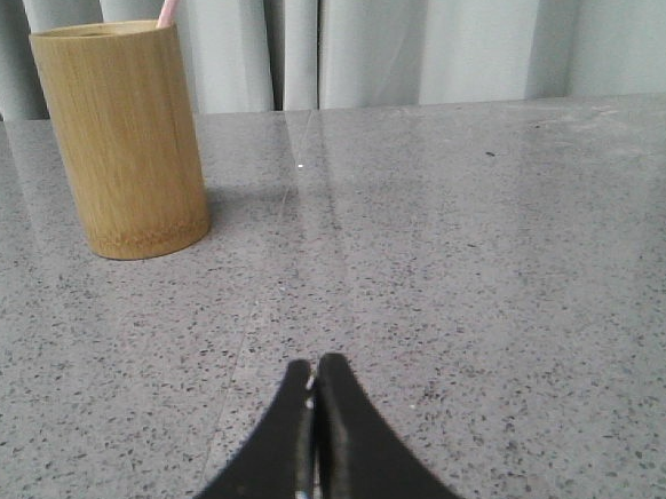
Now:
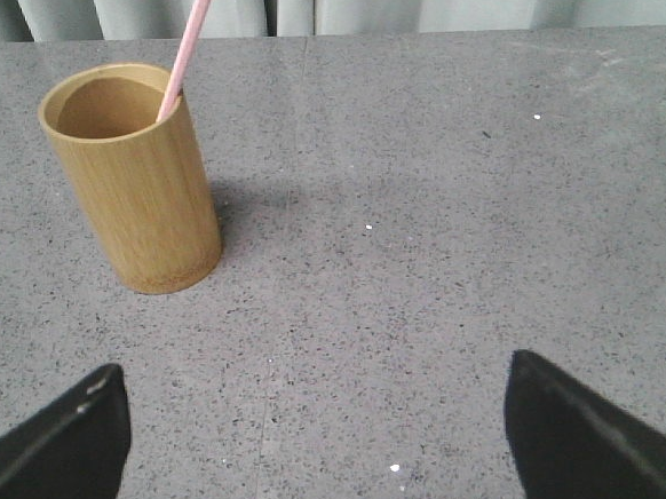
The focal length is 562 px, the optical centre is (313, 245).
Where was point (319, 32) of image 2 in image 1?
[323, 107]
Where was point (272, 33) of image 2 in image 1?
[279, 109]
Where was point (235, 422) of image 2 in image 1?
[203, 353]
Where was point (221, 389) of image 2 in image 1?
[191, 327]
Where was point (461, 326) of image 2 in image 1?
[478, 274]
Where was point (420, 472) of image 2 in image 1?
[436, 391]
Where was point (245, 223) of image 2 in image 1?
[237, 212]
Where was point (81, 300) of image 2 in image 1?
[46, 266]
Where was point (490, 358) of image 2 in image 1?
[515, 297]
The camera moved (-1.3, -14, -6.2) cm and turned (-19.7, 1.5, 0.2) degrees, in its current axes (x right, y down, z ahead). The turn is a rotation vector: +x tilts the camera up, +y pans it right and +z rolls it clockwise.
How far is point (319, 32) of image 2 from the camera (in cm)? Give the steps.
In image 1: (323, 107)
Lens distortion: small
Without the rotation = (323, 107) rotated by (19.7, -1.5, -0.2) degrees = (308, -127)
Shift in y = -127 - 32 = -159 px
Pixels from centre = -127 - 245 = -372 px
Depth = (focal length * move down - pixels from centre * move ahead) / shift = (562 * (-14) - (-372) * (-6.2)) / (-159) = (-7868 - 2306.4) / (-159) = -10174.4 / (-159) = 64.0 cm
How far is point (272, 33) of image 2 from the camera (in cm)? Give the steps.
In image 1: (279, 109)
Lens distortion: small
Without the rotation = (279, 109) rotated by (19.7, -1.5, -0.2) degrees = (256, -125)
Shift in y = -125 - 33 = -158 px
Pixels from centre = -125 - 245 = -370 px
Depth = (focal length * move down - pixels from centre * move ahead) / shift = (562 * (-14) - (-370) * (-6.2)) / (-158) = (-7868 - 2294) / (-158) = -10162 / (-158) = 64.3 cm
